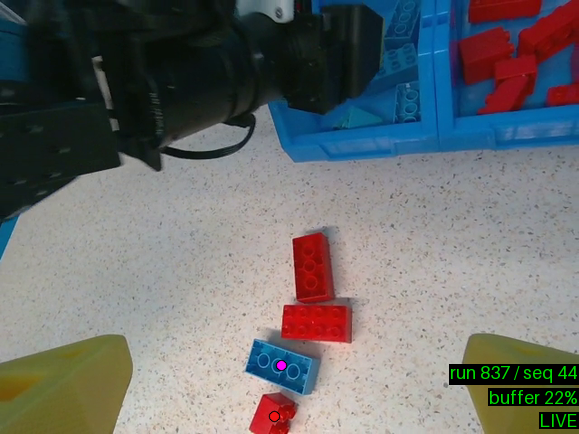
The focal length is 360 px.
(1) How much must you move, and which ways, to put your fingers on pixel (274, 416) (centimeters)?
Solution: That's 1.6 cm to the left, 20.9 cm down and 12.6 cm forward.
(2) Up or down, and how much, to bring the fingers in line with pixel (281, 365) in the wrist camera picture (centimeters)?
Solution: I'd say 19.0 cm down.
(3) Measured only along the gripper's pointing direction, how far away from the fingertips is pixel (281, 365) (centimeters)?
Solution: Around 16.3 cm forward.
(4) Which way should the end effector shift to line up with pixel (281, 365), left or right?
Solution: Pretty sure it's left.
